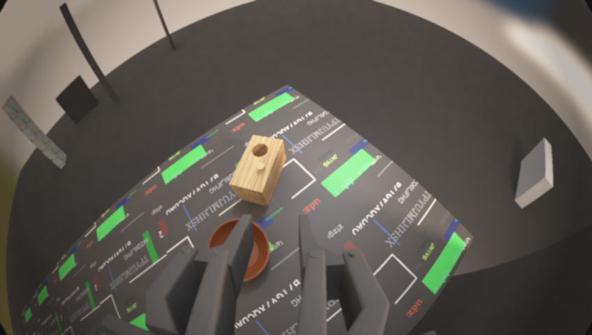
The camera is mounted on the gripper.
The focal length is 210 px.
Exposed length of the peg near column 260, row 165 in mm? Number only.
10

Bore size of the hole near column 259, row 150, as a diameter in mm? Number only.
30

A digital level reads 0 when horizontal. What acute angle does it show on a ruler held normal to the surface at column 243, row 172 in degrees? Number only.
90

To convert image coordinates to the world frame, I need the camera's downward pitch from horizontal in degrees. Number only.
58

